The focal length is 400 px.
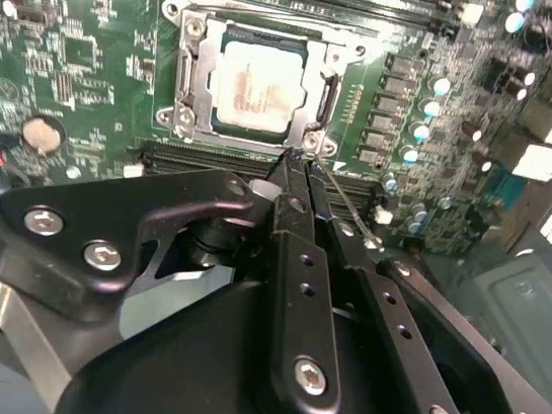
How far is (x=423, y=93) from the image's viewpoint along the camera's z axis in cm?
21.3

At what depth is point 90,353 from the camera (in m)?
0.063

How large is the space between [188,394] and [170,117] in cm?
18.3

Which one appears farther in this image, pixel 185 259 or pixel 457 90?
pixel 457 90

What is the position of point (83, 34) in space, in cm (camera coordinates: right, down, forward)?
(-9.6, -8.6, 19.5)

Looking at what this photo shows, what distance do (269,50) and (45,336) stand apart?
16.6 cm

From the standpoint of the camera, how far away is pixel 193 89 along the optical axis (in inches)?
8.08

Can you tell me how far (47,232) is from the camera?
0.066 meters

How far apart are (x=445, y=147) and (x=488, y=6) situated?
74mm

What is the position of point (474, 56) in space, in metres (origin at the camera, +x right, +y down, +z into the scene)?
(0.101, -0.077, 0.203)

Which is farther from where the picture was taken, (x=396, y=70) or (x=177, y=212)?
(x=396, y=70)

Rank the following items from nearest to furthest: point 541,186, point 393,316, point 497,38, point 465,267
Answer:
point 393,316, point 497,38, point 541,186, point 465,267

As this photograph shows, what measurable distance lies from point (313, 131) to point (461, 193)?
104 millimetres

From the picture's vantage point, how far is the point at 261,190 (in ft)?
0.412

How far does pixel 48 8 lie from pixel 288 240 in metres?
0.177

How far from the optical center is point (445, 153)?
234 millimetres

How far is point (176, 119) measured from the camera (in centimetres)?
21.7

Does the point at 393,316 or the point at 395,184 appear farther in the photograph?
the point at 395,184

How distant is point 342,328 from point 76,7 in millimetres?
193

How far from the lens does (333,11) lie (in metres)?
0.189

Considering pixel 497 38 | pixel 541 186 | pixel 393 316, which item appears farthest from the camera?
pixel 541 186

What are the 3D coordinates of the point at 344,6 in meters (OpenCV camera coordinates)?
(0.033, -0.095, 0.188)

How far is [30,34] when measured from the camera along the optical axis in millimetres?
194
